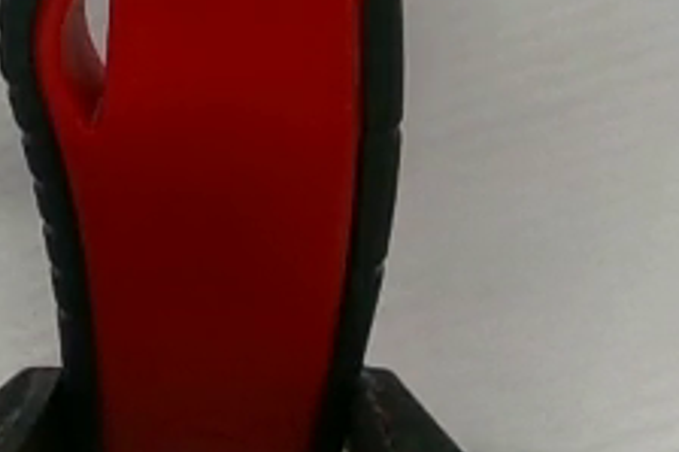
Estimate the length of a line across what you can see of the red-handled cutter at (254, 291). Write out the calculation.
Actual size ≈ 3.3 cm
Edges: (56, 291), (377, 291)
Size in the image = 377 − 56 = 321 px
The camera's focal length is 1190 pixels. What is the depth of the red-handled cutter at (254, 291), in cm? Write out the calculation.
Distance from the camera = focal length × actual size ÷ size in the image = 1190 × 3.3 ÷ 321 = 12.2 cm
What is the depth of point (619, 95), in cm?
17.3
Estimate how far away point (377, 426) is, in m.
0.12
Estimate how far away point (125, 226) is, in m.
0.12
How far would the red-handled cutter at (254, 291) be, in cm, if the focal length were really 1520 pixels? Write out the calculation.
Distance from the camera = focal length × actual size ÷ size in the image = 1520 × 3.3 ÷ 321 = 15.6 cm
